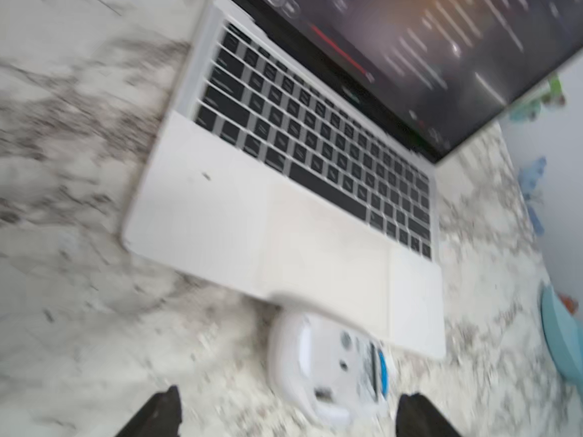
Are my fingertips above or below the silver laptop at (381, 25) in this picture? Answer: below
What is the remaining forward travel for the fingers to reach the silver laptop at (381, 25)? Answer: 25.9 centimetres
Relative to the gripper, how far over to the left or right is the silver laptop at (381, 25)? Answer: 7.9 centimetres right
